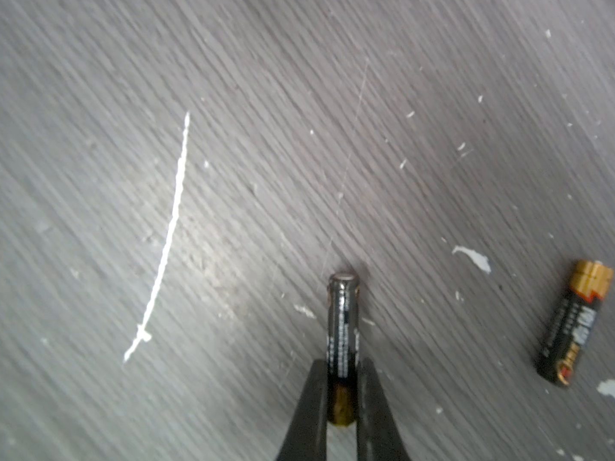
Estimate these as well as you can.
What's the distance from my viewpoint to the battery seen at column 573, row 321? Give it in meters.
0.102 meters

